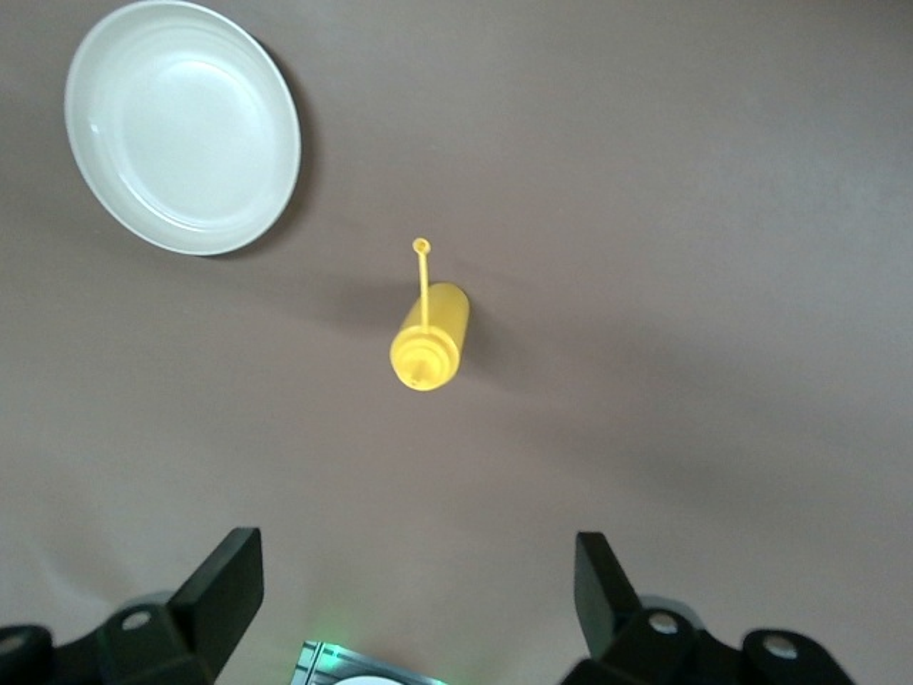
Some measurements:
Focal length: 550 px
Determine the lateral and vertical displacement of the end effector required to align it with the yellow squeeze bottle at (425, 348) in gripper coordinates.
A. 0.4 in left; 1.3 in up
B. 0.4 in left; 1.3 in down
A. 0.4 in left; 1.3 in up
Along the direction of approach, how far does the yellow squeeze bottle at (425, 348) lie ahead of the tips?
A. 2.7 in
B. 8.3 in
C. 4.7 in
B. 8.3 in
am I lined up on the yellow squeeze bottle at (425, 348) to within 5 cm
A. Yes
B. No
A. Yes
